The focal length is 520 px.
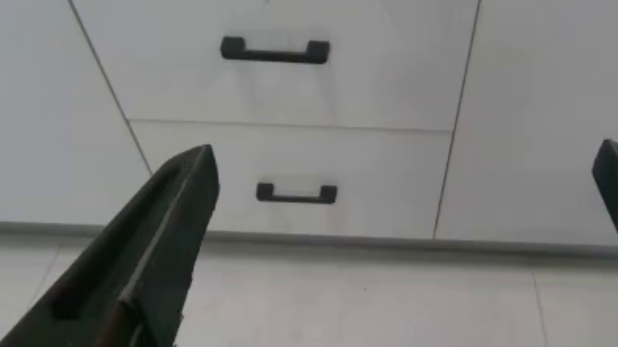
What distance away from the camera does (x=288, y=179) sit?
0.650m

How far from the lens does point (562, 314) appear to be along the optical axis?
74.4cm

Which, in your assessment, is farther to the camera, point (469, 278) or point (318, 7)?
point (469, 278)

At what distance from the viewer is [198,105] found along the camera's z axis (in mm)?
572

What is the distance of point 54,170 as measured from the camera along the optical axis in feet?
2.247

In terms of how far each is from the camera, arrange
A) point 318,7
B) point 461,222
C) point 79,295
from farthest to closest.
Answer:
point 461,222 > point 318,7 > point 79,295

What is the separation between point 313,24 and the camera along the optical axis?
0.478m

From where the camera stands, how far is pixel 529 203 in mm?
637

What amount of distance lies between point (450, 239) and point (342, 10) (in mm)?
388

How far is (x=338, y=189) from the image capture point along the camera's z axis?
2.155 feet

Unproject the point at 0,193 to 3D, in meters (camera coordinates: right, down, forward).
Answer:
(-0.409, 0.028, 0.736)

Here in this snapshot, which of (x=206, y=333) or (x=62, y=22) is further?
(x=206, y=333)

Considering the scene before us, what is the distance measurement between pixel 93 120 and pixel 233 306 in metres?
0.346

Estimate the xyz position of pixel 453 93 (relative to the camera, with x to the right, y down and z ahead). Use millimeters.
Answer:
(150, -83, 519)

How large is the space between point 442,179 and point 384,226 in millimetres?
124

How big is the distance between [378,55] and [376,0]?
2.32 inches

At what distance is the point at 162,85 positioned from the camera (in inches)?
21.91

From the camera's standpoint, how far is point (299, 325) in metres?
0.767

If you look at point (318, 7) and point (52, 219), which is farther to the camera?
point (52, 219)

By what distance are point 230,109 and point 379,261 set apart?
387 mm

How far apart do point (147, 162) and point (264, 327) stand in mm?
299

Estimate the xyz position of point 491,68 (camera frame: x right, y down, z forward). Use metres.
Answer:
(0.181, -0.104, 0.490)

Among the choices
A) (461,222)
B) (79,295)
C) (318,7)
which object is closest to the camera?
(79,295)
